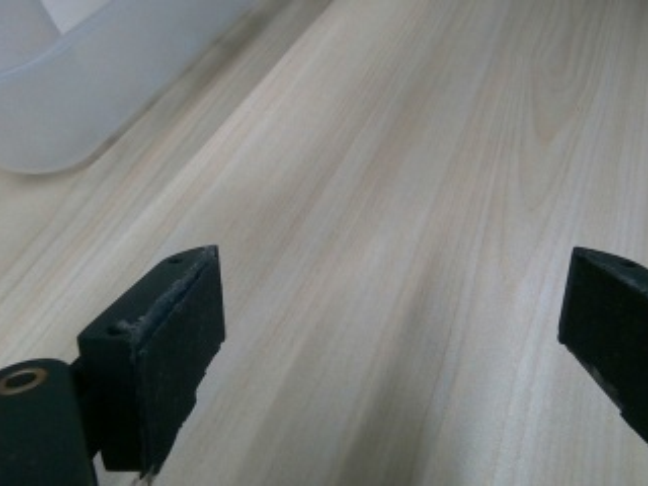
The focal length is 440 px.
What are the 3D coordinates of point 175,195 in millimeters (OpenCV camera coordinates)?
(-55, -18, 169)

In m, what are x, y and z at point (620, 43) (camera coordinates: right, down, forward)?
(0.170, -0.114, 0.238)

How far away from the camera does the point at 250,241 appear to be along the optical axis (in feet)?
0.527

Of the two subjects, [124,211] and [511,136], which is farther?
[511,136]

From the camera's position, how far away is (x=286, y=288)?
152mm

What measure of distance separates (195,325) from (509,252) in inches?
5.06

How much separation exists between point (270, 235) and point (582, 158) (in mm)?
144

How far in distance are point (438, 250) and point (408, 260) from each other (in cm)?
1.3

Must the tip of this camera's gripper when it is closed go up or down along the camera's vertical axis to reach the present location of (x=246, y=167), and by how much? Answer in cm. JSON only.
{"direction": "up", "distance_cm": 3.8}

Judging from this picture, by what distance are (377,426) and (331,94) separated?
0.467 feet

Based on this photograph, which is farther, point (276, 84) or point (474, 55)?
point (474, 55)

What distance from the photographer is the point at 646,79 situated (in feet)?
0.733

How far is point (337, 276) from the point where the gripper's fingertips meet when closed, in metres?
0.045

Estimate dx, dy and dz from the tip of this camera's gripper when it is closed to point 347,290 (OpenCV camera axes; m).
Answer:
(-0.009, 0.009, 0.041)

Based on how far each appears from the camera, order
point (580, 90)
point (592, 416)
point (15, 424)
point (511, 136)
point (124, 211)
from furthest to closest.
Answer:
1. point (580, 90)
2. point (511, 136)
3. point (124, 211)
4. point (592, 416)
5. point (15, 424)

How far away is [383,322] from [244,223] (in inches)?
2.45

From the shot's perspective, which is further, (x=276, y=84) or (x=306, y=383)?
(x=276, y=84)

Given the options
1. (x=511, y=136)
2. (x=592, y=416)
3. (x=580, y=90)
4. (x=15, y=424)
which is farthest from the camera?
(x=580, y=90)

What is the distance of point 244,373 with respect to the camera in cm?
13.8

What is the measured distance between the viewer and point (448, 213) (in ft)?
0.565

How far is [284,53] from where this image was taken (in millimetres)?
213

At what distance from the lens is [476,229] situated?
16.9cm

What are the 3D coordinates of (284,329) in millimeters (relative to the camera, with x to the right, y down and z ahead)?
(-13, 28, 145)

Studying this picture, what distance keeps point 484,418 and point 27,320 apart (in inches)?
5.74

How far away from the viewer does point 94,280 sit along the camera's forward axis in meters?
0.150

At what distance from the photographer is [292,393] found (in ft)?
0.444

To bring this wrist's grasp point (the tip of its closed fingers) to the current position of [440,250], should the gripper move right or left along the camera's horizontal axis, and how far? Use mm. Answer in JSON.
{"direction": "right", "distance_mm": 26}
